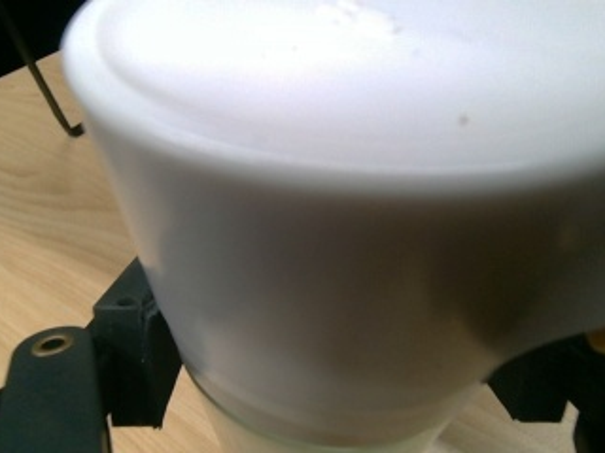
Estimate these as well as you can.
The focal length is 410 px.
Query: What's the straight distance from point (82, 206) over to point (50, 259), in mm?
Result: The estimated distance from point (50, 259) to point (82, 206) is 53 millimetres.
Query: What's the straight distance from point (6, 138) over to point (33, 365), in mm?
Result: The estimated distance from point (33, 365) to point (6, 138) is 414 millimetres.
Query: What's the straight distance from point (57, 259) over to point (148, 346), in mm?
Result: The estimated distance from point (148, 346) to point (57, 259) is 248 millimetres.
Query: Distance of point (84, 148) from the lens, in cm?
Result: The distance between the lens and point (84, 148) is 36.5 centimetres.
